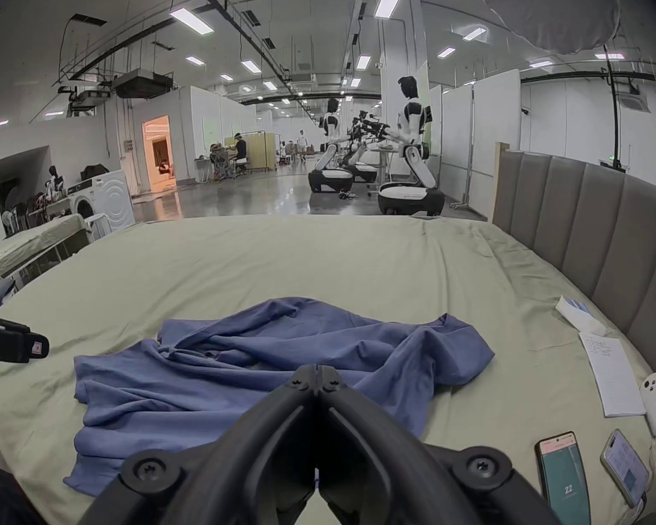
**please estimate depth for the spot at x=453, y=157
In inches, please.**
127 in.

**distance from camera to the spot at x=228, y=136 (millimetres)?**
6987 mm.

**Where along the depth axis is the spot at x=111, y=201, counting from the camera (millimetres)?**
1943 mm.

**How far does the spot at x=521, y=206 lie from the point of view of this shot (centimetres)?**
73 cm.

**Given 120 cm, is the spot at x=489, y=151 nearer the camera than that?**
No.

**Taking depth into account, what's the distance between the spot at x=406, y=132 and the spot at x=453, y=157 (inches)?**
64 in.

